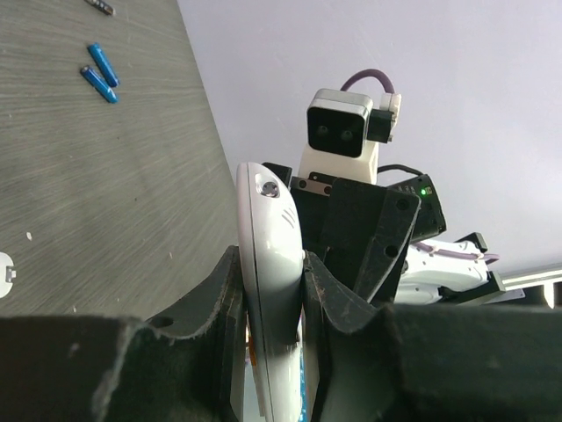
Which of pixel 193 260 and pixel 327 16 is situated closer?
pixel 193 260

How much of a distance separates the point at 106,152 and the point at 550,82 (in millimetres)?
803

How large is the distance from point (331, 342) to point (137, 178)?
0.357m

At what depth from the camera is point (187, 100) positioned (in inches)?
22.53

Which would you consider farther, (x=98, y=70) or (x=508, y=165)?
(x=508, y=165)

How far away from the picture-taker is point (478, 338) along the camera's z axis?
0.105ft

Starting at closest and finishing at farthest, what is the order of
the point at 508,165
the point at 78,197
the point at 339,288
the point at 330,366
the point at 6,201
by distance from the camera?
the point at 330,366 < the point at 339,288 < the point at 6,201 < the point at 78,197 < the point at 508,165

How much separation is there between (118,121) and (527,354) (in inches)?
15.57

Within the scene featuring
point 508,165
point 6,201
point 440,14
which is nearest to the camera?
point 6,201

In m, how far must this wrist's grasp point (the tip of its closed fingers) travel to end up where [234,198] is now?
0.579

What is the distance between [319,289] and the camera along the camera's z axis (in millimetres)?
96

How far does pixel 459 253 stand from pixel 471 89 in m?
0.399

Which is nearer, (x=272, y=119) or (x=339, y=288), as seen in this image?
(x=339, y=288)

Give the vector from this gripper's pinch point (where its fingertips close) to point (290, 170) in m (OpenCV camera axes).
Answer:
(0.009, -0.049, 0.098)

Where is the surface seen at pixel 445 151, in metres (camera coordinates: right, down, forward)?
(0.348, -0.130, 0.729)

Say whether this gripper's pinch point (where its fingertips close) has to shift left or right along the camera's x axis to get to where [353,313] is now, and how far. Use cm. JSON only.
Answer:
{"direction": "right", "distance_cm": 2.0}

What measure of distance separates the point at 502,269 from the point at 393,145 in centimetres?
41.1

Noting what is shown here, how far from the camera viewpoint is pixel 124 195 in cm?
34.2

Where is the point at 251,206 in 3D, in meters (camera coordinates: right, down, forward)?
(-0.009, -0.002, 0.104)

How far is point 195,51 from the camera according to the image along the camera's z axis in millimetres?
677

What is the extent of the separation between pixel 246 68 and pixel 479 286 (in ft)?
1.848

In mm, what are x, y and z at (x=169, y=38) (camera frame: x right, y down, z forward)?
(-182, -283, 555)

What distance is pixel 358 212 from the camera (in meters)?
0.232

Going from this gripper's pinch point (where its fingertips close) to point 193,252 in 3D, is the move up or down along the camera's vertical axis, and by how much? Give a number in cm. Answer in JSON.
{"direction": "down", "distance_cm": 3.6}

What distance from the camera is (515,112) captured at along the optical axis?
0.695 metres

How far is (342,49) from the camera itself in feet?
2.193

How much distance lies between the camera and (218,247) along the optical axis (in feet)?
1.846
